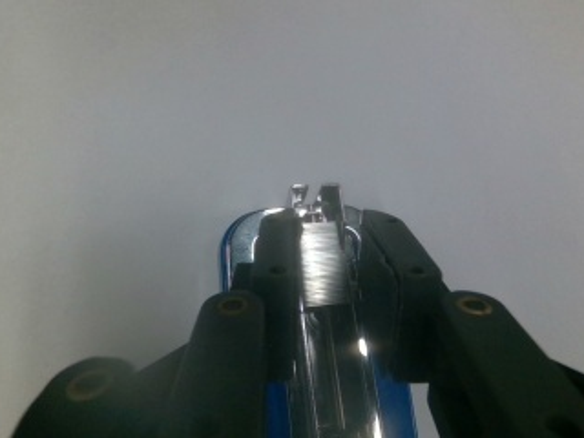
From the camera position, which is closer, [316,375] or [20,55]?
[316,375]

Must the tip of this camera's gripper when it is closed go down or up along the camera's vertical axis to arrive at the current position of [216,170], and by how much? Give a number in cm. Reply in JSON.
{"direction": "up", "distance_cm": 2.6}

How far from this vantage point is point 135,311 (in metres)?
0.13

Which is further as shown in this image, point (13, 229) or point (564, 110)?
point (564, 110)

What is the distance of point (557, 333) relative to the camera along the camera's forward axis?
0.473 ft

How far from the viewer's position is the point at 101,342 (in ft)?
0.43

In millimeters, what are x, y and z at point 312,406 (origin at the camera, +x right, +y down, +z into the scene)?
(5, 40, 86)

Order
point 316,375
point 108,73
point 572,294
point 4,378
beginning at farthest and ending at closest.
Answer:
point 108,73, point 572,294, point 4,378, point 316,375

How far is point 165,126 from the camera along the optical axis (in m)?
0.16

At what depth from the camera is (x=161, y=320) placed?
0.440 ft

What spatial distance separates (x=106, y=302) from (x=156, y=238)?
0.089 feet

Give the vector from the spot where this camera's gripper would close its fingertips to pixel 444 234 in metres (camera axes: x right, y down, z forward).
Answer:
(0.051, 0.000, 0.043)

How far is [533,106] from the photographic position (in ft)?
0.61

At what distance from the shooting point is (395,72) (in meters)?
0.18

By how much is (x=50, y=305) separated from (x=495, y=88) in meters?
0.21

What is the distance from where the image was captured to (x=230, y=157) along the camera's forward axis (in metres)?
0.16

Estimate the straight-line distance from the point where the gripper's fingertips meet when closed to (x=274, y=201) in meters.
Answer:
0.05

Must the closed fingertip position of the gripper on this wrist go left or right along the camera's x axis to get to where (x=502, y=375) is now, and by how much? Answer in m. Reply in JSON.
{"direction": "right", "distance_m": 0.019}

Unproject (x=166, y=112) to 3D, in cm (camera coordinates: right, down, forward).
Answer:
(-5.2, -4.5, 16.6)

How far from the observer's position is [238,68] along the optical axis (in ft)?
0.58

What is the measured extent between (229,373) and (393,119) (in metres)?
0.15

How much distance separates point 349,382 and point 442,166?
0.11 meters

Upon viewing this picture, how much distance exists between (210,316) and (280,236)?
0.03m

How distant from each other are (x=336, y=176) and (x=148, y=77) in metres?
0.09

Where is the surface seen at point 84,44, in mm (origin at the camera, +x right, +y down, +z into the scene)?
(-93, -78, 177)

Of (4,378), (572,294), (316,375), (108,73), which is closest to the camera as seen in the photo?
(316,375)
